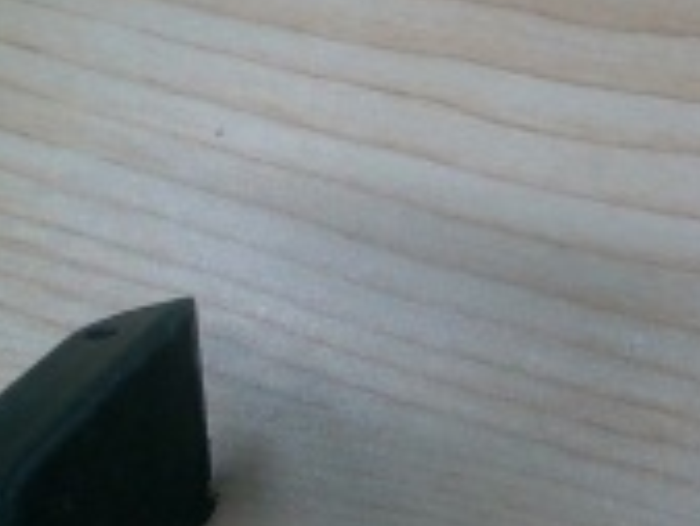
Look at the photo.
Input: Estimate depth: the surface at (490,312).
Output: 0.110 m.
Input: Estimate depth: the surface at (163,22).
Output: 0.142 m.
Input: Estimate depth: the surface at (528,89).
Output: 0.127 m.
Input: Estimate depth: the surface at (664,283).
Output: 0.108 m.
Input: Estimate depth: the surface at (660,180).
Output: 0.116 m.
Input: Estimate depth: the surface at (478,14).
Output: 0.136 m.
